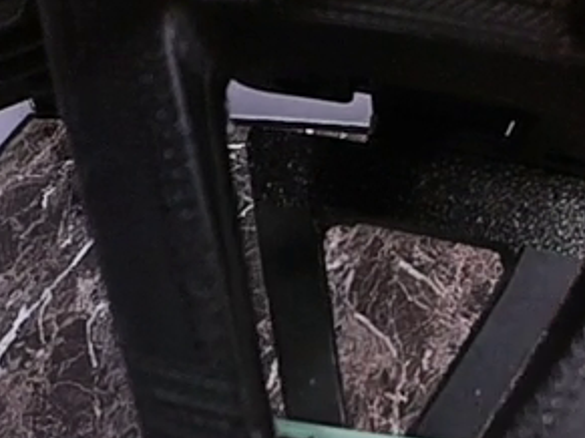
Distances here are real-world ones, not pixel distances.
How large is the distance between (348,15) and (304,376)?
84 millimetres

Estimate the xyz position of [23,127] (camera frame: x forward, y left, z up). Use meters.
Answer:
(0.680, 0.279, 0.100)

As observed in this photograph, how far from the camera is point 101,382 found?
413 mm

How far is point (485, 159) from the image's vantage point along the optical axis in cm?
12.0

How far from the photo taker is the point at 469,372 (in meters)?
0.114

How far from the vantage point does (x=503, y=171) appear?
4.71 inches

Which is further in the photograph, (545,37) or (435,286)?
(435,286)

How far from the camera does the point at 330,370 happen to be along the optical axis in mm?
120

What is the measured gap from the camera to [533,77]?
48 millimetres

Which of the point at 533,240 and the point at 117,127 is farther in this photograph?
the point at 533,240

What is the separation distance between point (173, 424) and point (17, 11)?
7.8cm

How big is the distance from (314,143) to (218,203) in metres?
0.078

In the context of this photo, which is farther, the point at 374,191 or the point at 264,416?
the point at 374,191

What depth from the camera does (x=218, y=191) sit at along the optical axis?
49 millimetres

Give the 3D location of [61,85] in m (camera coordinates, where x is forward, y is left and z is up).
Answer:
(0.048, 0.017, 0.010)

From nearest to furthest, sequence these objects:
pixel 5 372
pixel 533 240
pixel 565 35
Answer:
pixel 565 35 → pixel 533 240 → pixel 5 372

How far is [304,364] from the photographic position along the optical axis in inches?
4.76

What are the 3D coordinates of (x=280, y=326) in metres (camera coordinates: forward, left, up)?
(0.122, 0.002, -0.019)

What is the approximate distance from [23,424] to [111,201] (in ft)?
1.319

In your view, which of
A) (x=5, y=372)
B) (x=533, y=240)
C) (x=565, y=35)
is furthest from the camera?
(x=5, y=372)

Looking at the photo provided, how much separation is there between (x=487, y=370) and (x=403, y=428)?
0.877ft

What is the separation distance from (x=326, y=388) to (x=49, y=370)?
1.163 ft

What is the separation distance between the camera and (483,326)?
0.116 metres
